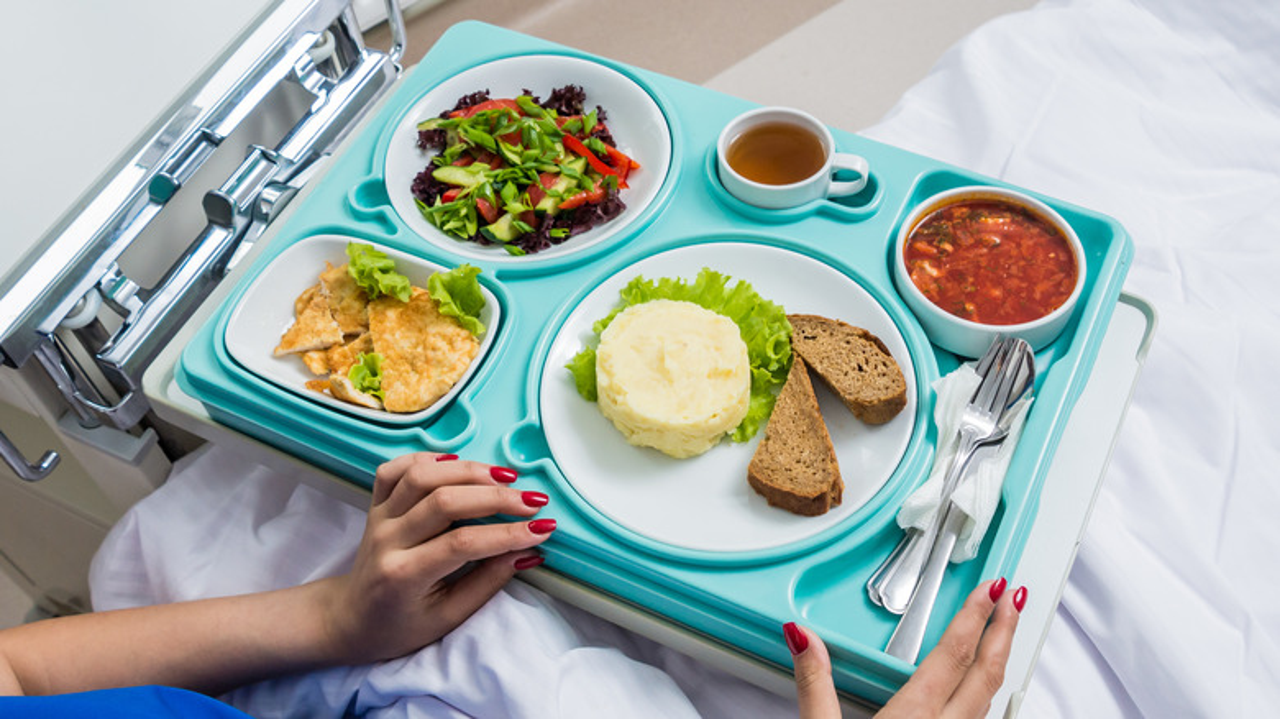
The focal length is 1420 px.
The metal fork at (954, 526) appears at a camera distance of 784 mm.
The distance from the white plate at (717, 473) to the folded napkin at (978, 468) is 150 mm.
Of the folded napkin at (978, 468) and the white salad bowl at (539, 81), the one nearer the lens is the folded napkin.
